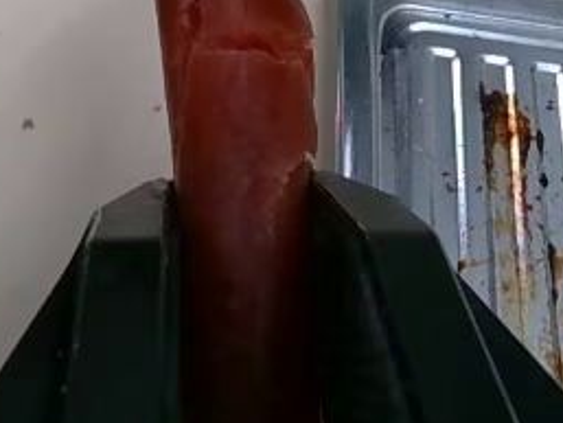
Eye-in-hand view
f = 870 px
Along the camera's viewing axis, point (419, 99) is 7.6 inches out.
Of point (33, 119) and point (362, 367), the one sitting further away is point (33, 119).
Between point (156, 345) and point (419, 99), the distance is 5.4 inches.
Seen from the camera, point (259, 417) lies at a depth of 3.3 inches.
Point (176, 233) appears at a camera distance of 3.3 inches.
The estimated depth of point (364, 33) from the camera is 7.6 inches.
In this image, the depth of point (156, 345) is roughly 2.6 inches.
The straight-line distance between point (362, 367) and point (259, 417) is 0.6 inches.
